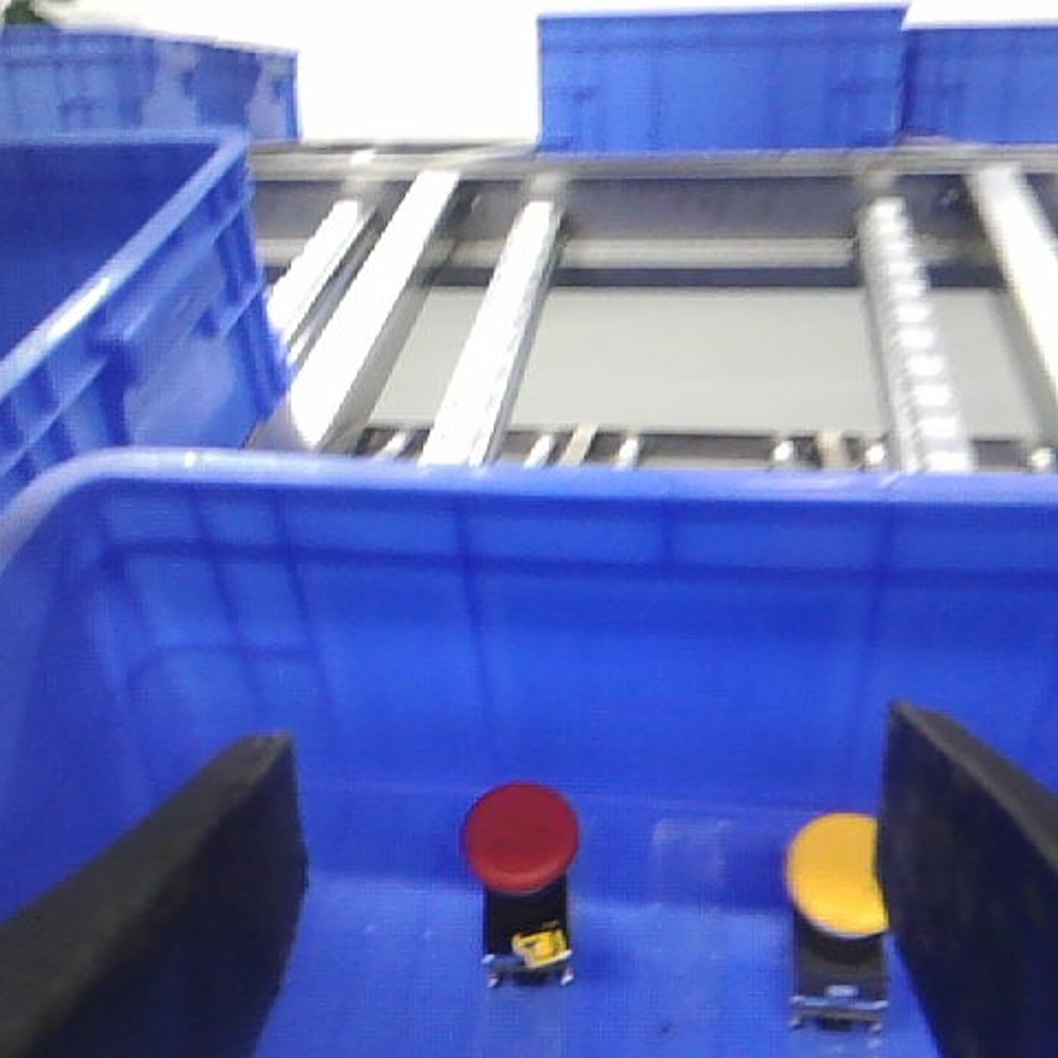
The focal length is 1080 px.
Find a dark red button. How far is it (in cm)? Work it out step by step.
Position in the image: (521, 827)
Edge pixels: (463, 838), (578, 838)
Size in the image = 578 - 463 = 115 px
Physical size ≈ 3.7 cm
Depth = focal length * physical size / size in the image = 1080 * 3.7 / 115 = 34.7 cm
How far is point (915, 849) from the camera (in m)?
0.10
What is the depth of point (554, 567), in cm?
37.3
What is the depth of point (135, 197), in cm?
66.9
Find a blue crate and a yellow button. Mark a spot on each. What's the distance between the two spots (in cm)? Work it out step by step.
Blue crate: pixel (761, 78), depth ≈ 129.2 cm
Yellow button: pixel (829, 865), depth ≈ 33.4 cm
Difference in the image plane ≈ 63.2 cm
Depth difference = 129.2 - 33.4 = 95.8 cm
Straight-line distance = sqrt(difference in the image plane^2 + depth difference^2) = sqrt(63.2^2 + 95.8^2) = 114.8 cm
